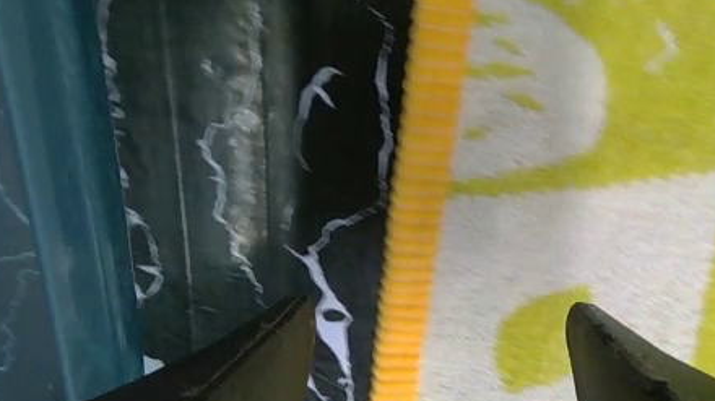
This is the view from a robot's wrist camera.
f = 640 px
Query: What is the projected distance from the fingertips to the yellow towel @ [693, 129] along the approach direction?
Result: about 4.7 centimetres
Query: Does the extended centerline of the gripper come within 3.9 centimetres of the yellow towel @ [693, 129]? True or false?
Result: false
